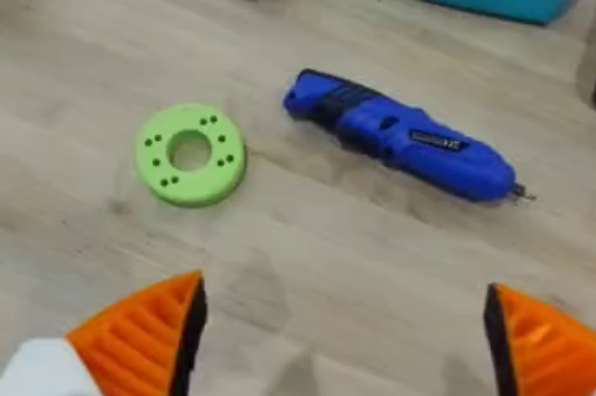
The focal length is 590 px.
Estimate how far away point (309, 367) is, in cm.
48.1
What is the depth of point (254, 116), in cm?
52.9
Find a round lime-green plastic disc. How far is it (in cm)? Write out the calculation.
Location: (200, 185)
Edge pixels: (137, 154), (244, 154)
Span in the image = 244 - 137 = 107 px
True span ≈ 8.9 cm
Distance from the camera = focal length · true span / span in the image = 590 · 8.9 / 107 = 49.1 cm
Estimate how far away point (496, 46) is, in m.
0.561
